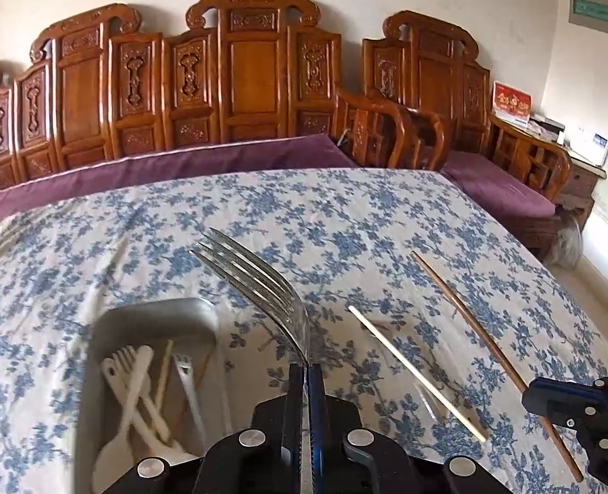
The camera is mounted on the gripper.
Measured from the camera, the blue-flowered white tablecloth near column 359, row 208 is 56.2 centimeters away.
As the crow flies, the surface at column 437, row 418 to the blue-flowered white tablecloth near column 359, row 208 is 38.4 centimeters.
The range from the camera to the surface at column 486, row 61 is 130.4 centimeters.
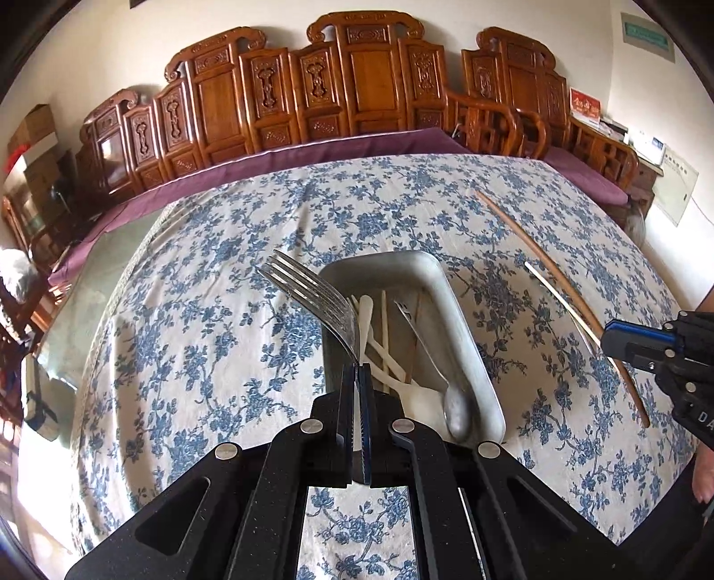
Measured from the camera, the surface at column 176, row 418 is 22.6 centimeters away.
As the crow flies, the desk near column 200, row 357 to the metal spoon near column 457, row 413 is 27.2 centimeters.
The range from the camera to the metal spoon near column 457, row 413 is 19.9 centimeters.
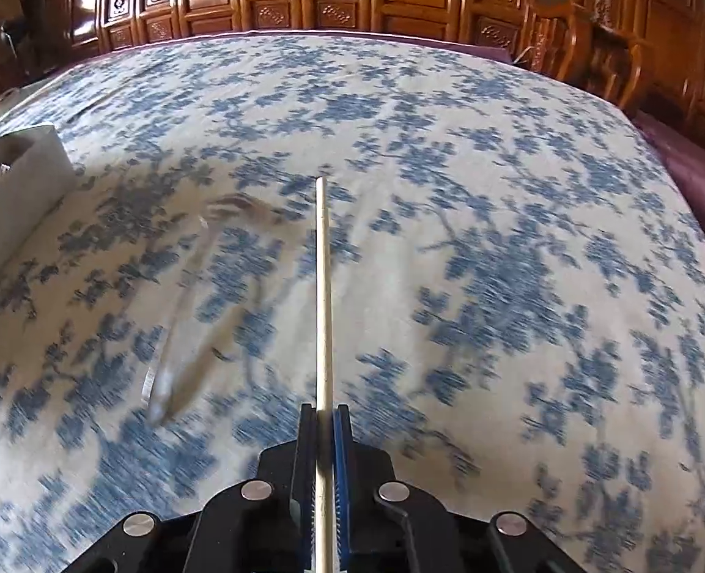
Measured from the camera, the pale chopstick near column 323, row 292 is 16.0 centimeters away.
As the crow flies, the surface at column 487, row 90 to the pale chopstick near column 323, row 292 is 34.4 centimeters.
The range from the camera to the surface at column 431, row 145 is 26.2 centimeters.
